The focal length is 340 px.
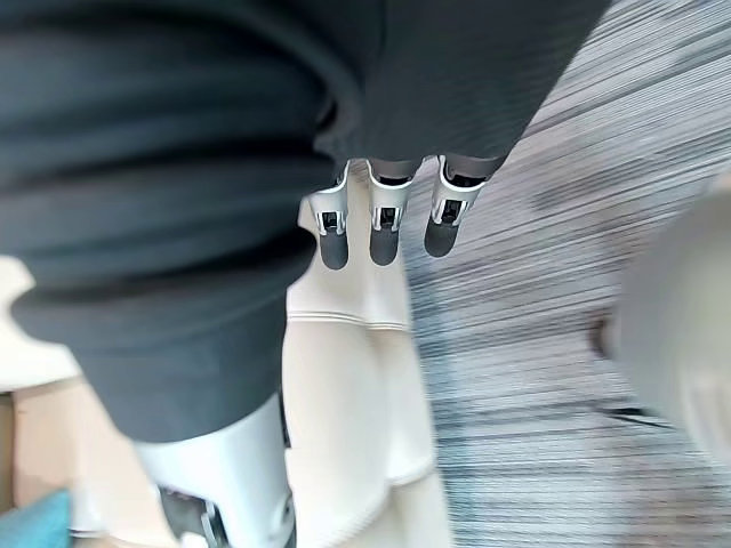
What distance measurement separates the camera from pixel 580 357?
1.651 ft

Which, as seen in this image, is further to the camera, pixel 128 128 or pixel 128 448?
pixel 128 448

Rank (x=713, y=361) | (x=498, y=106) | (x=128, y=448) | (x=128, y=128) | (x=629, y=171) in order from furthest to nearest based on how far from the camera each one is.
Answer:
(x=629, y=171)
(x=128, y=448)
(x=713, y=361)
(x=498, y=106)
(x=128, y=128)

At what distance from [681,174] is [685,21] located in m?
0.23

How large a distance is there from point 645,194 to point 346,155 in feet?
1.90

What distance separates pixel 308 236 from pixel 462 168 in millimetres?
73

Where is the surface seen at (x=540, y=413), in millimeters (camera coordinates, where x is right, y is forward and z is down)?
(282, 525, 191)

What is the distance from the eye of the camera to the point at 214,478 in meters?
0.06

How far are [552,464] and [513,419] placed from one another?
78 mm

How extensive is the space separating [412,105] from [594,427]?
588 millimetres

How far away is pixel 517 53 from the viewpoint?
0.06 meters

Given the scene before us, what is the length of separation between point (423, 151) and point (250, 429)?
73 millimetres

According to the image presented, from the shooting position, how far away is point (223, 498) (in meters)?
0.07

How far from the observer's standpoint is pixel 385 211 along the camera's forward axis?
6.13 inches

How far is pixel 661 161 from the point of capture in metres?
0.47

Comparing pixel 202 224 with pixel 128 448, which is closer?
pixel 202 224

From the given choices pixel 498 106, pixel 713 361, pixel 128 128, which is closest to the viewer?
pixel 128 128

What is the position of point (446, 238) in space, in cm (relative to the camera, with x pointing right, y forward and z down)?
(4.4, 16.8, -2.5)

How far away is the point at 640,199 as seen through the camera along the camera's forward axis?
0.48m

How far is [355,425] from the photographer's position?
34.9cm

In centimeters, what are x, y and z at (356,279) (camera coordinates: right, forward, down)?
(0.1, 42.4, -1.2)

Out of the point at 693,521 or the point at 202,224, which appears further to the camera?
the point at 693,521

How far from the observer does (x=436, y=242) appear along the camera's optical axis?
173mm
